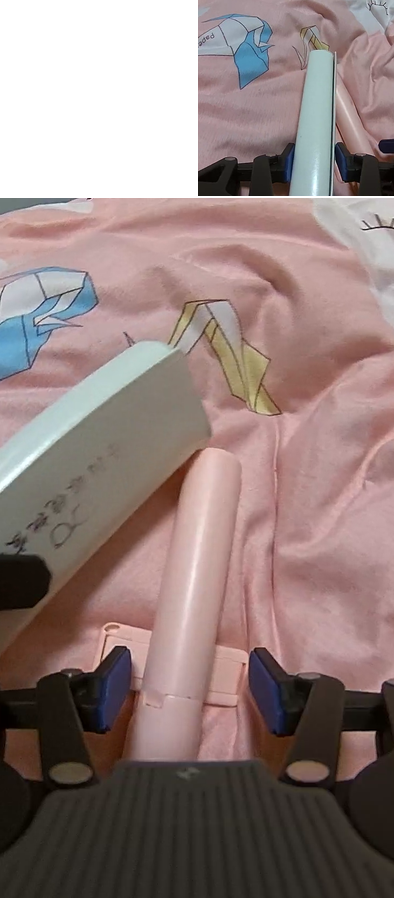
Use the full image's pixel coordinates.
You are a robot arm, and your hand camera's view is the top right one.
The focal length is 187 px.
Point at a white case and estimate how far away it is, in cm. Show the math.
Position in the image: (315, 125)
Edges: (298, 123), (335, 125)
Apparent span = √((335 − 298)² + (125 − 123)²) = 37 px
Physical span ≈ 2.7 cm
Distance from the camera = focal length × physical span / apparent span = 187 × 2.7 / 37 = 13.6 cm
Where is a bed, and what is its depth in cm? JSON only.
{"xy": [240, 111], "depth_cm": 14.2}
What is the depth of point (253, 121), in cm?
14.4
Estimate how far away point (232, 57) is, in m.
0.160
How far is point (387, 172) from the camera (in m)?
0.090
